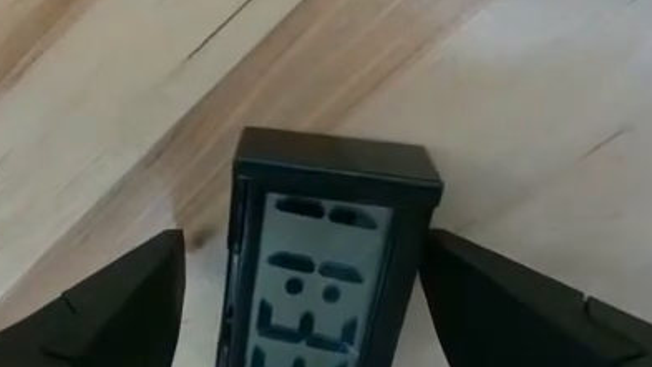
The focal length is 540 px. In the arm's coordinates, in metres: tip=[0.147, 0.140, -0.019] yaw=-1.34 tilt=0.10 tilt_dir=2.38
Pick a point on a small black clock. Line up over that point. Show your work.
Small black clock: pixel (326, 286)
Where the gripper would land: (310, 248)
Gap right in the image ≈ 0.003 m
Gap up in the image ≈ 0.004 m
Image right, in the arm's axes = (cos(yaw), sin(yaw)) = (cos(-1.34), sin(-1.34)) = (0.229, -0.973)
Image up, in the arm's axes = (-sin(yaw), cos(yaw)) = (0.973, 0.229)
Move = gap right * image right + gap up * image up = 0.003 * (0.229, -0.973) + 0.004 * (0.973, 0.229) = (0.005, -0.002) m
New position = tip + move = (0.147, 0.140) + (0.005, -0.002) = (0.152, 0.138) m
Length of the move = sqrt(0.005^2 + (-0.002)^2) = 0.005 m
Already lined up (within 0.02 m)? 0.005 < 0.02, so yes
